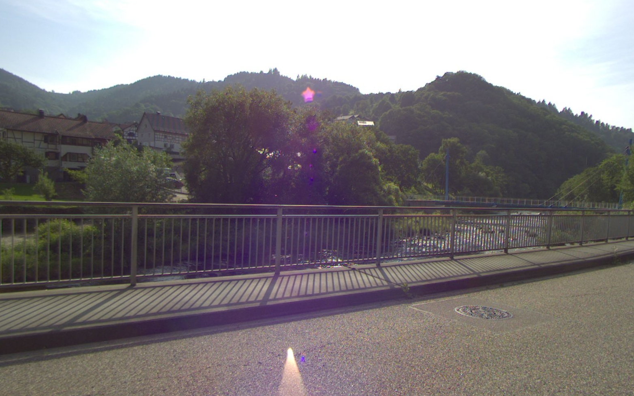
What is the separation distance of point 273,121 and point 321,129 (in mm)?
11295

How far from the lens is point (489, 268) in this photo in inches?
336

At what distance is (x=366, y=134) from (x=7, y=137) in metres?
49.5

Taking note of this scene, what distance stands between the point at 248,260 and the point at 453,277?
3.84 m

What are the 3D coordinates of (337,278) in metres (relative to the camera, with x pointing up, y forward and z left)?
(-1.34, 6.94, -0.35)

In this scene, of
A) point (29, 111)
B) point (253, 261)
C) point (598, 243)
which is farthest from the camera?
point (29, 111)

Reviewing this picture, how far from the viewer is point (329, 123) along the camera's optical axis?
231 feet

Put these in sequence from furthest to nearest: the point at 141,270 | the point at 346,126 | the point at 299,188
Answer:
1. the point at 346,126
2. the point at 299,188
3. the point at 141,270

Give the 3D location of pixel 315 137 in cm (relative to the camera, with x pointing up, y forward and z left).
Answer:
(736, 5117, 18)

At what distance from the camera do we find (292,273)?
7148 millimetres

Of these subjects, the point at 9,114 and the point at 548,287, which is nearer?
the point at 548,287

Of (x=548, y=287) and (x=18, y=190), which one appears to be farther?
(x=18, y=190)

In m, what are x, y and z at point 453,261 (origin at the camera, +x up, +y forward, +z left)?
(-1.37, 9.08, -3.06)

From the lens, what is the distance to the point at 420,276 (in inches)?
290

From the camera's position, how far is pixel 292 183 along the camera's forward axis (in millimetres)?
51250

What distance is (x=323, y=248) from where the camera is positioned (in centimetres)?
762

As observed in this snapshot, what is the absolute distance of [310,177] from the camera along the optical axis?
5384 cm

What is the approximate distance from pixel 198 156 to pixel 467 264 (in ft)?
147

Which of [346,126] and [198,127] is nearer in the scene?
[198,127]

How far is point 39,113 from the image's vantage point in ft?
211

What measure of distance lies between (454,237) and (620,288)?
338 centimetres

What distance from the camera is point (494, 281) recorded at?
8.09 m

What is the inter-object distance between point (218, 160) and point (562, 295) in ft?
137
